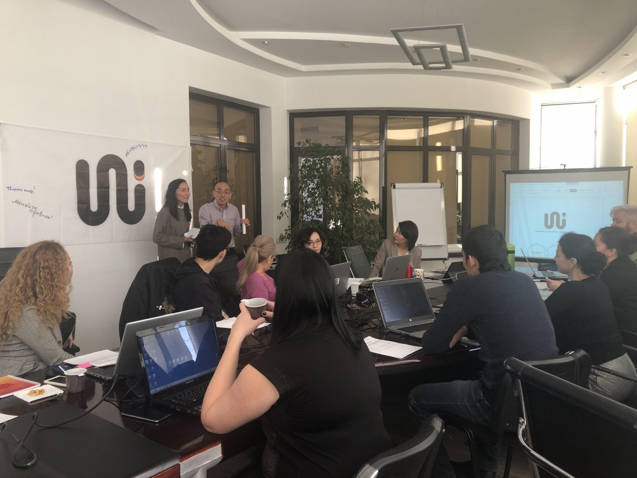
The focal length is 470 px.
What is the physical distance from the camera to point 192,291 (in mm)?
2672

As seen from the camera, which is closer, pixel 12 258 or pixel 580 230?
pixel 12 258

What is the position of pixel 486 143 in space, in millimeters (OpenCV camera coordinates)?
(2900, -1643, 8188)

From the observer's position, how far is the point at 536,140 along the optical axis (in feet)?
28.7

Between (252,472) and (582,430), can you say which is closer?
(582,430)

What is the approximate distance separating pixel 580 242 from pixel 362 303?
1.50 metres

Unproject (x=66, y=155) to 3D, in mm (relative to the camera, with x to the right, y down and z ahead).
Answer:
(-2210, -731, 4148)

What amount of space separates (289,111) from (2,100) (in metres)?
4.00

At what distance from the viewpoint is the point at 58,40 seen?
402cm

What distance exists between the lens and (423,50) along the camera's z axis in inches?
218

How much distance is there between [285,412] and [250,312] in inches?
14.5

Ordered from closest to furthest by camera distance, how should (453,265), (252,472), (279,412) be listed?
1. (279,412)
2. (252,472)
3. (453,265)

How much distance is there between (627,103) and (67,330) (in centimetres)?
904

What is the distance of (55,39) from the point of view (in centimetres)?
400

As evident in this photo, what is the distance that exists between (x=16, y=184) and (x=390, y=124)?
5.24 m

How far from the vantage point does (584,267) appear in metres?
2.65

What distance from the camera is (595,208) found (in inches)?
226

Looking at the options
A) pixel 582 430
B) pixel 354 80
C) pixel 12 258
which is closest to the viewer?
pixel 582 430

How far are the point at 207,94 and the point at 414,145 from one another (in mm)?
3407

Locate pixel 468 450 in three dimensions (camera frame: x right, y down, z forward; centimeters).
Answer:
(89, 125, 280)

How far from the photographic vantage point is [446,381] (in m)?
3.11

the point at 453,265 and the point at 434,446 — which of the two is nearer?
the point at 434,446

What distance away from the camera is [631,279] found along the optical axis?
2943 mm
